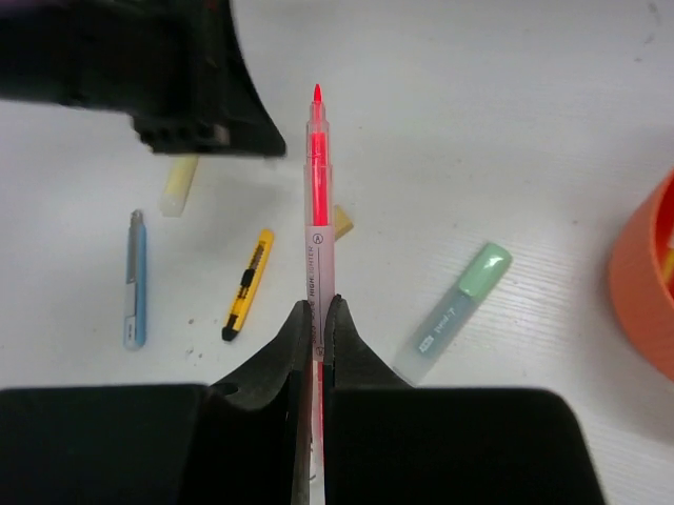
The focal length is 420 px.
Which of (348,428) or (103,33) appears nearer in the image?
(348,428)

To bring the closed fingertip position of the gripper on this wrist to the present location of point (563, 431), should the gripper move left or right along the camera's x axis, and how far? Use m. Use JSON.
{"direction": "right", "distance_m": 0.022}

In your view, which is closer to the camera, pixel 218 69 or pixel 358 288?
pixel 218 69

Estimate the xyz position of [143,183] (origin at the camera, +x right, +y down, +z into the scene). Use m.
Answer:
(-0.207, -0.076, 0.438)

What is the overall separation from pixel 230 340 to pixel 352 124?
0.223 metres

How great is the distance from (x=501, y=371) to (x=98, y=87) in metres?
0.296

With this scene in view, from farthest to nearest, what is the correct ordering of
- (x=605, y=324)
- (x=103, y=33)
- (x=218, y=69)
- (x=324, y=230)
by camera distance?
1. (x=605, y=324)
2. (x=218, y=69)
3. (x=103, y=33)
4. (x=324, y=230)

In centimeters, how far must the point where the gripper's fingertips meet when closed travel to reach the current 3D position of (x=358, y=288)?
18.9

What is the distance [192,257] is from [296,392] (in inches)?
13.55

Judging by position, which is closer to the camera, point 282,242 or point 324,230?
point 324,230

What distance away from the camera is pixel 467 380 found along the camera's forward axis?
0.960 feet

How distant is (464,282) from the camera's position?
0.300 meters

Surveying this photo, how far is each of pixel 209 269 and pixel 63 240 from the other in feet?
0.627

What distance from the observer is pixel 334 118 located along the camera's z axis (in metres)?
0.397

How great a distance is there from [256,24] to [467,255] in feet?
1.172

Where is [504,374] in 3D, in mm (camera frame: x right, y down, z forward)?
(115, 82, 287)

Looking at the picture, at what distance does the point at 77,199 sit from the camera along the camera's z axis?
1.505ft

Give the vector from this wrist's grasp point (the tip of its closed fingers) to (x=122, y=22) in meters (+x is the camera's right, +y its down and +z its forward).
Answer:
(-0.100, -0.133, 0.051)

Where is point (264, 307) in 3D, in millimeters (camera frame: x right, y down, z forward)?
(-63, 44, 354)

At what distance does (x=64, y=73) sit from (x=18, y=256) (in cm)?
36.5

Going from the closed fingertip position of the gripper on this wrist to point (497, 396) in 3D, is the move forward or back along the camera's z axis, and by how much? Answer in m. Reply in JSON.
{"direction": "back", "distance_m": 0.116}

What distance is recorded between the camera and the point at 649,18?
0.341 meters

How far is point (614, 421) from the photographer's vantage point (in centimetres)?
26.1

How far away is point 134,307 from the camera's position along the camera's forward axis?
38.1 centimetres

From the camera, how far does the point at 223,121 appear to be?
25.2 centimetres

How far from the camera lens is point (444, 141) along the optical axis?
1.171ft

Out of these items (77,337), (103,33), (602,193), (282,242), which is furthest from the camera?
(77,337)
